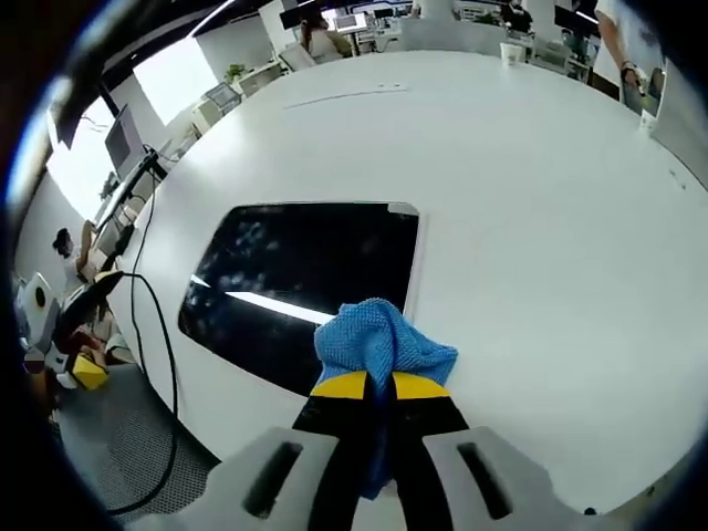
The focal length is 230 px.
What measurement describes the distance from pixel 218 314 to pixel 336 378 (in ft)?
0.474

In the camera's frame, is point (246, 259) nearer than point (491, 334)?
No

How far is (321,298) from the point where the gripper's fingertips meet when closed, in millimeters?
65

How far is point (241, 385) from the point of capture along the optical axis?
14.5 centimetres

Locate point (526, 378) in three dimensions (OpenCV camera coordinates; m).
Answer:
(0.100, 0.070, 0.109)

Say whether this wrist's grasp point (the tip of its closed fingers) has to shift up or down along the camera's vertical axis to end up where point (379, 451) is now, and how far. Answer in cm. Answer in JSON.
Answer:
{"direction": "down", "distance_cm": 2.9}

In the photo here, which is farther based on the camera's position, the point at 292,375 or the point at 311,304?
the point at 311,304

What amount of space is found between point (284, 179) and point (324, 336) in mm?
215

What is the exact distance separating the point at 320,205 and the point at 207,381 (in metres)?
0.194

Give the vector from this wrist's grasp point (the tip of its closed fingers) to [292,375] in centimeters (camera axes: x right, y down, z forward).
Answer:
(-6.1, 1.7, 1.1)

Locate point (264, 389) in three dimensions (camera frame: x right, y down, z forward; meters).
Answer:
(-0.074, 0.088, 0.140)

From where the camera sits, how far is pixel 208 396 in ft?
0.471

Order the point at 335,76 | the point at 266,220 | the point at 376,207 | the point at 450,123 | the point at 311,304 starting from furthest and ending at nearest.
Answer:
the point at 335,76 → the point at 450,123 → the point at 266,220 → the point at 376,207 → the point at 311,304

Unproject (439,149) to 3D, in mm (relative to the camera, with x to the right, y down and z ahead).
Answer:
(81, -132, 226)

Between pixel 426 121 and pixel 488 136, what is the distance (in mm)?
88

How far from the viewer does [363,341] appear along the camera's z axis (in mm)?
113

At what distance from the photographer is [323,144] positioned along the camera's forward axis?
280 millimetres

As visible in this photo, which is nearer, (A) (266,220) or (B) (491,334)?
(B) (491,334)

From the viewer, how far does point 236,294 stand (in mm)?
181

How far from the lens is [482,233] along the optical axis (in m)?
0.164

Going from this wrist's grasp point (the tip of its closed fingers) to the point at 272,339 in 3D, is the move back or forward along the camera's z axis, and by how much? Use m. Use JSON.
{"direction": "forward", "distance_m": 0.027}

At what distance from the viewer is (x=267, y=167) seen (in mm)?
285

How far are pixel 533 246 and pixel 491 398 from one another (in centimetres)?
11.9

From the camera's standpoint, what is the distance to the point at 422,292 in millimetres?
152

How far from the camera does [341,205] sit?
7.98 inches

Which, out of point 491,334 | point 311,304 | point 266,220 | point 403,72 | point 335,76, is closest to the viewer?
point 491,334

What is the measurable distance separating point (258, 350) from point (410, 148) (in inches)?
9.84
